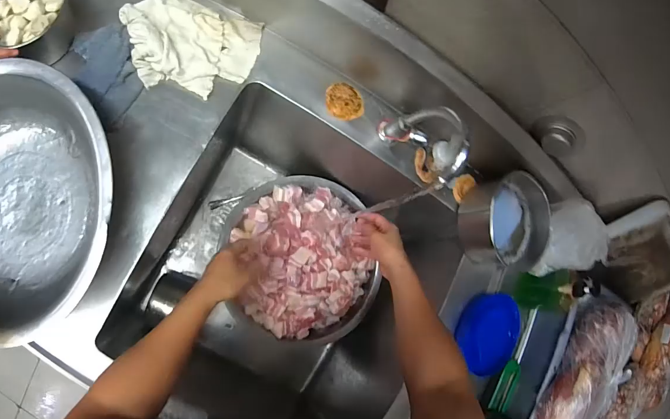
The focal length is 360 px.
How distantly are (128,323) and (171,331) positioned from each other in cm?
34.5

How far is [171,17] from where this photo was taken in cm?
51.4

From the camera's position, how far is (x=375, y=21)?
18.89 inches

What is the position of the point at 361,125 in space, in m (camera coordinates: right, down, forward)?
(0.049, -0.147, 0.631)

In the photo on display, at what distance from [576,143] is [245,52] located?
610 mm

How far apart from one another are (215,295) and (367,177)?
50.8 cm

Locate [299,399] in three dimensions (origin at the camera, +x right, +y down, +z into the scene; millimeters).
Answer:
(-70, 499, 862)

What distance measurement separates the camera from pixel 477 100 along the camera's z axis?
55.1 centimetres

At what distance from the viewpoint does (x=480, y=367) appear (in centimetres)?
65.0

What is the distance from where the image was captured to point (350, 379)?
872 millimetres

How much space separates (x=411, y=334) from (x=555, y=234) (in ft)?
1.130

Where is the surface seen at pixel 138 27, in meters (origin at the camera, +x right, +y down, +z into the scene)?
(-0.304, -0.296, 0.467)

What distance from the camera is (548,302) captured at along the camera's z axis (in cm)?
66.3

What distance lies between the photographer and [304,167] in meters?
0.898

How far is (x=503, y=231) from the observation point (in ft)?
2.068

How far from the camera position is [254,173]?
2.939ft
